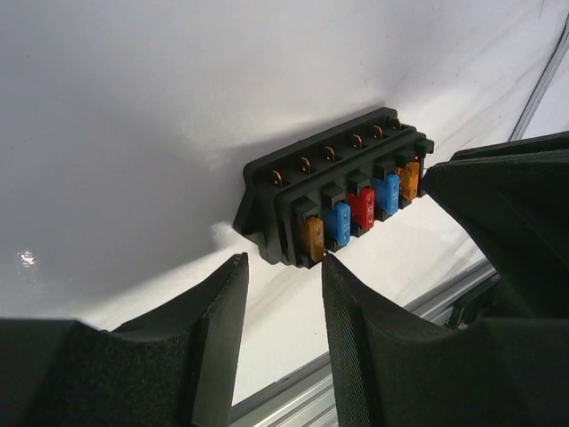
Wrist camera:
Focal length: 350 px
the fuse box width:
51 millimeters
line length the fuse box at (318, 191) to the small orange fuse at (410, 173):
53 millimeters
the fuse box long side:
103 millimeters
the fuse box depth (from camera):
146 millimeters
